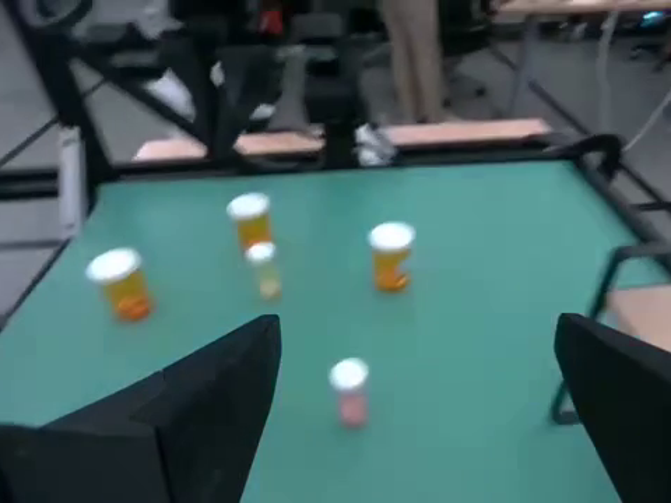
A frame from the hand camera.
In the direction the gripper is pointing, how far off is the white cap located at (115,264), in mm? Around 319 millimetres.
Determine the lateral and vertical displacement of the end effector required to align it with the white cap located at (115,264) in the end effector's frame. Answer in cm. 26.9 centimetres to the left, 11.2 centimetres down.
